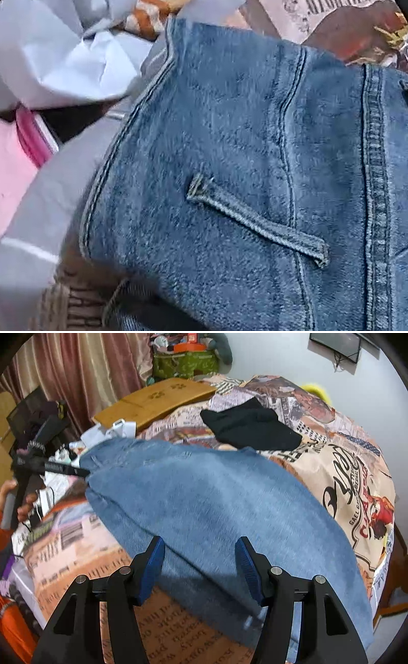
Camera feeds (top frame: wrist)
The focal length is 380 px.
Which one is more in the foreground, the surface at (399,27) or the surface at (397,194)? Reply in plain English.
The surface at (397,194).

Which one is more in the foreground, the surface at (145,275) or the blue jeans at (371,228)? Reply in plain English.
The surface at (145,275).

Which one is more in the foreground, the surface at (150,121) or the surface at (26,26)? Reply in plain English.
The surface at (150,121).

